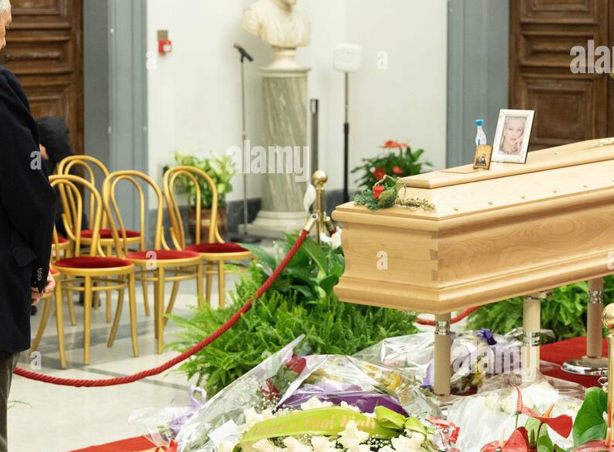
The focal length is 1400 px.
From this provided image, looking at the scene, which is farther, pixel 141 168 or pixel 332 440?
pixel 141 168

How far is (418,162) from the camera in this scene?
11.2 m

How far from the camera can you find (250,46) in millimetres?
11020

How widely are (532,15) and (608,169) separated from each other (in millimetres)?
5805

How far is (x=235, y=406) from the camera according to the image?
4739 millimetres

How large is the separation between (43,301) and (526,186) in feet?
11.9

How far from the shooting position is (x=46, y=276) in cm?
382

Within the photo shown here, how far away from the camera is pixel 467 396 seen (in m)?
5.25

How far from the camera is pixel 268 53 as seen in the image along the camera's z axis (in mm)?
11157

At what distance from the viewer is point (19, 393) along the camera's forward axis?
6.49m

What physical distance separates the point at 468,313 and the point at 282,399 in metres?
1.92

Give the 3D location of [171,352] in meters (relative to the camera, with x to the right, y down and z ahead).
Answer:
(-0.70, 0.65, 7.21)

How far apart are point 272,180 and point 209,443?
672cm

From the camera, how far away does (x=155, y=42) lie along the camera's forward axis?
10283mm

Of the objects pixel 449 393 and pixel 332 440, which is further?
pixel 449 393

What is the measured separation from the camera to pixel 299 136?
11.0m

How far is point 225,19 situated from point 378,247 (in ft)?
20.6

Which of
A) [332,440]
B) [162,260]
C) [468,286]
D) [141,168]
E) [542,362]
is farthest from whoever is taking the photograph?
[141,168]

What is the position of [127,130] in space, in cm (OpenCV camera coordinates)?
(-129, -69, 1003)

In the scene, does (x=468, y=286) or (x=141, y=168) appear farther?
(x=141, y=168)

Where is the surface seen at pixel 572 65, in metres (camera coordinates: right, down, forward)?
(2.03, -1.23, 10.73)

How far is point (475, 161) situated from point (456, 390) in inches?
35.1

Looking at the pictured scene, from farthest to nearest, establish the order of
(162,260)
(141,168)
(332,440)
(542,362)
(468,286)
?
(141,168) → (162,260) → (542,362) → (468,286) → (332,440)
